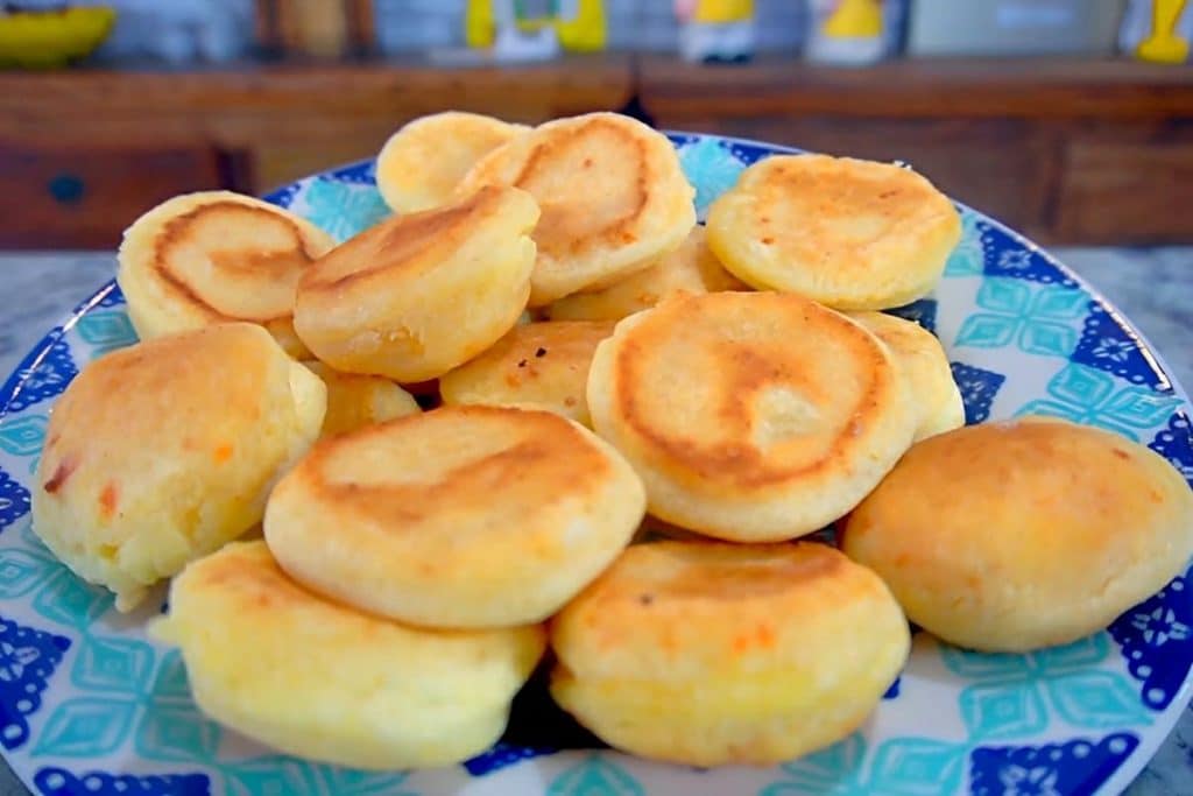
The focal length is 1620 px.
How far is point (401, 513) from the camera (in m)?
0.282
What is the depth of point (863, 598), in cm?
27.9
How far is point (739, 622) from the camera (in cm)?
27.1
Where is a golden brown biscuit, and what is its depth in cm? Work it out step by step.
Pixel: (337, 667)
Edge pixels: (154, 625), (508, 713)
Apparent size = √((508 - 154)² + (713 - 625)²) = 365 px
Physical size ≈ 6.1 cm
Depth = focal length × physical size / apparent size = 1620 × 6.1 / 365 = 27.1 cm
